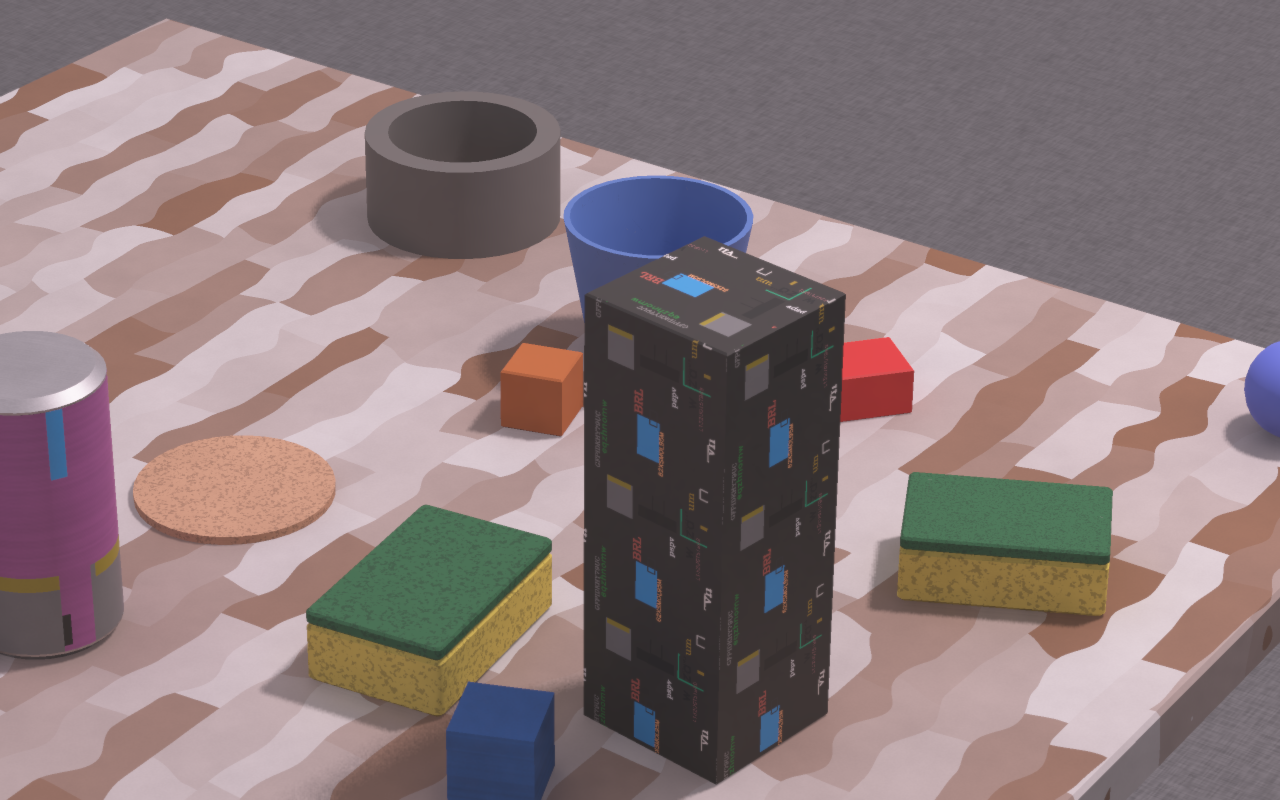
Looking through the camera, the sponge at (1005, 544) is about 1.45m away.
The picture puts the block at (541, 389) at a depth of 1.58m.
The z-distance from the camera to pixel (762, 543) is 1.32m.
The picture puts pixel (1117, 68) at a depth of 3.86m.
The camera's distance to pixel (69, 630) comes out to 1.42m.
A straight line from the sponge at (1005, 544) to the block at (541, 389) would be 0.25m long.
